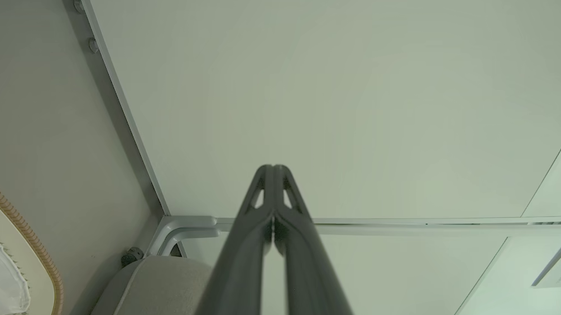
Input: What is the depth separation between point (67, 79) and point (538, 297), the farther of the two? (Unit: mm)
Output: 461 mm
Input: distance camera the pale wall panel near (410, 301)
(Unit: mm)
Output: 1087 mm
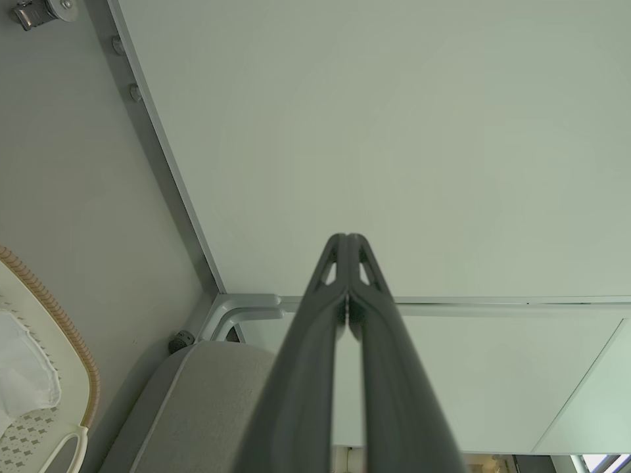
Input: distance camera the pale wall panel near (442, 132)
(Unit: mm)
Output: 576 mm
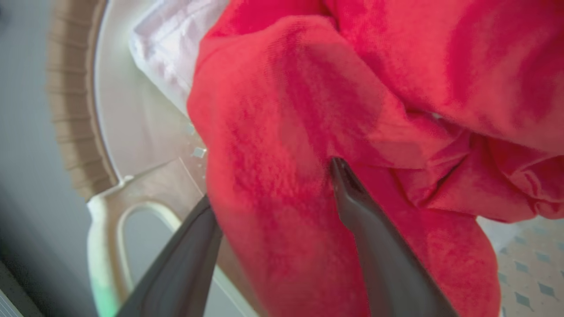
Input: distance camera the basket handle near (105, 229)
(Unit: mm)
Output: 68 mm
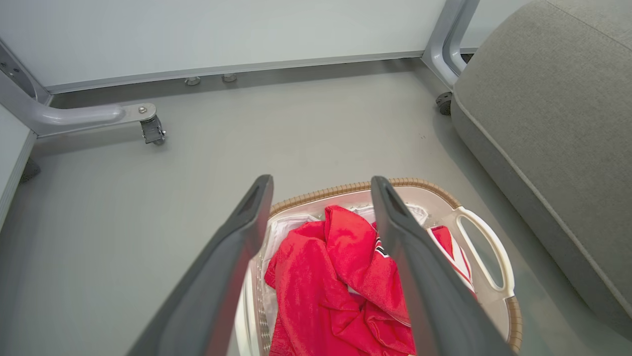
Input: distance camera the clothing near (335, 278)
(Unit: mm)
Output: 295 mm
